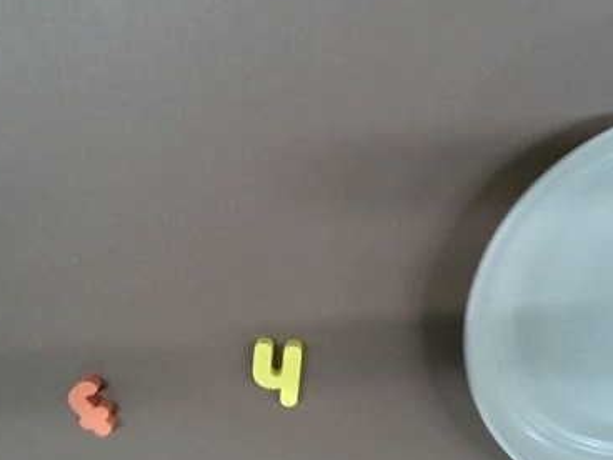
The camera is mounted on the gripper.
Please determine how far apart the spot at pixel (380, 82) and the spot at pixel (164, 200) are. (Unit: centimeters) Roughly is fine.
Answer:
around 11 centimetres
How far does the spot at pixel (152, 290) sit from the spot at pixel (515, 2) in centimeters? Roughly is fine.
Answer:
around 21 centimetres
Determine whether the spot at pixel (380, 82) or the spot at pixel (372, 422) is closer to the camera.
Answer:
the spot at pixel (380, 82)
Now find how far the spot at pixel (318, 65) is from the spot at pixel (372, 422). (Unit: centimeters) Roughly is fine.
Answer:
around 18 centimetres
